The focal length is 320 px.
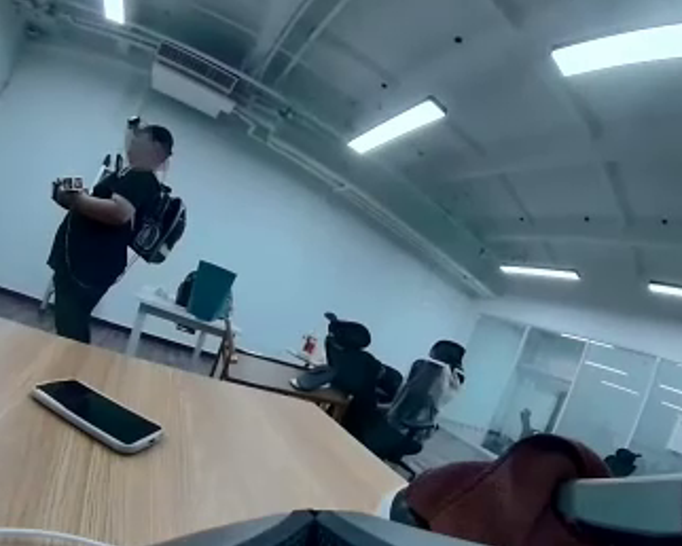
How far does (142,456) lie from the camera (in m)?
0.262

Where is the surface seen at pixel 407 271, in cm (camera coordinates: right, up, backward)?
(109.3, 3.5, -531.4)

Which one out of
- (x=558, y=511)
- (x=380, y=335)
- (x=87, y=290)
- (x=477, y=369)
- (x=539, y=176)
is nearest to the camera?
(x=558, y=511)

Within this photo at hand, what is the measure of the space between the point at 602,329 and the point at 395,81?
468.3cm

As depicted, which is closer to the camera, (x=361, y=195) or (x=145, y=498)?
(x=145, y=498)

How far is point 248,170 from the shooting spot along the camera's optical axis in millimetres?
3981

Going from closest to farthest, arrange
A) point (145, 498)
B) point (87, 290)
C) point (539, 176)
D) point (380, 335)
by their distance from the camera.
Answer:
point (145, 498)
point (87, 290)
point (539, 176)
point (380, 335)

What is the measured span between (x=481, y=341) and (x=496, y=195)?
9.316 ft

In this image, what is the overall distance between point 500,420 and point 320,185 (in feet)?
16.041

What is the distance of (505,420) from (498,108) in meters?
4.751

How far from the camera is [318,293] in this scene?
14.605 ft

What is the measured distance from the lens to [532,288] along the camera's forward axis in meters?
5.689

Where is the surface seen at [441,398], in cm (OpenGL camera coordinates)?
(77.9, -91.9, -223.9)

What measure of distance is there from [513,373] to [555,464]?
6134 millimetres

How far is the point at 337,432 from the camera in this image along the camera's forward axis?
0.611 meters

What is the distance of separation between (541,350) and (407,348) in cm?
241.2

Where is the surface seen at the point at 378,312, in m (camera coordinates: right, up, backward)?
(0.583, -0.598, -4.988)

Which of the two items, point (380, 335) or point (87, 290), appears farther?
point (380, 335)

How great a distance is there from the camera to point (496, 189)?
4531 mm

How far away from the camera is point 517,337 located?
216.64 inches

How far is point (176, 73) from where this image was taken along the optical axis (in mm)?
2978

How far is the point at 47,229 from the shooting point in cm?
275.7
